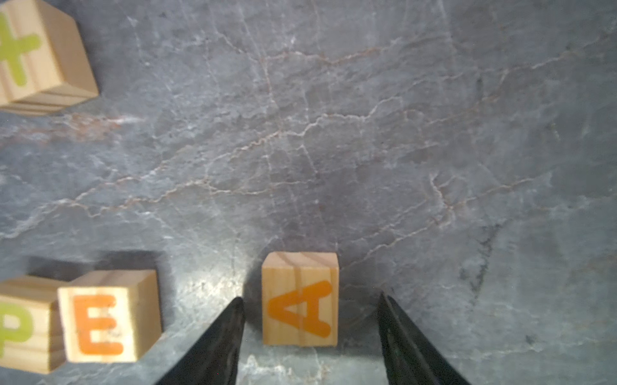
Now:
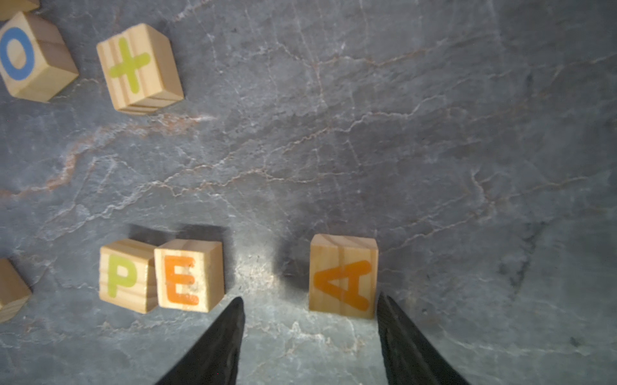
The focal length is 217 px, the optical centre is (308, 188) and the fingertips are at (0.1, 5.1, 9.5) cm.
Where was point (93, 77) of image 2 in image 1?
out of view
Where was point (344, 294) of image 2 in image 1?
[303, 320]
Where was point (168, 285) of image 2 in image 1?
[79, 333]
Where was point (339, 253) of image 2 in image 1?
[295, 275]
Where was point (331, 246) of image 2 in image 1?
[286, 267]
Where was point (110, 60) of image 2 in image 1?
out of view
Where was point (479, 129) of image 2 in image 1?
[436, 132]
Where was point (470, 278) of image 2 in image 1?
[433, 287]
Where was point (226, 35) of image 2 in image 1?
[152, 19]
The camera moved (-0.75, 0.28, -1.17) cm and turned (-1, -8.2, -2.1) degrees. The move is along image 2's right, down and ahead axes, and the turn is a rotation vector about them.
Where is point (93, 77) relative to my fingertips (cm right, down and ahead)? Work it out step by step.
In image 1: out of view, so can't triangulate
Depth ≈ 12.1 cm
Right of the camera ≈ -12.1 cm
Down from the camera ≈ -5.8 cm
From the fingertips = (right, down, depth) − fingertips = (-12.1, -5.8, 12.1) − (0.1, 5.1, 9.5) = (-12.2, -10.9, 2.6) cm
Between the fingers? no
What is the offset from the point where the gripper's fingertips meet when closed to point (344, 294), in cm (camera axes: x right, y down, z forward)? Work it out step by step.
In image 1: (303, 320)
Lens distortion: small
With the camera's turn undone = (303, 320) rotated by (1, 8.2, 2.1) degrees = (329, 316)
Parallax in y = 316 − 294 = 22 px
Pixels from centre = 316 − 188 = 128 px
Depth = (focal length × move down − pixels from centre × move ahead) / parallax = (217 × 0.28 − 128 × (-1.17)) / 22 = (60.76 − (-149.76)) / 22 = 210.52 / 22 = 9.6 cm
Right of the camera ≈ 1.6 cm
Down from the camera ≈ 4.4 cm
From the fingertips = (right, down, depth) − fingertips = (1.6, 4.4, 9.6) − (0.1, 5.1, 9.5) = (1.5, -0.7, 0.1) cm
Between the fingers? yes
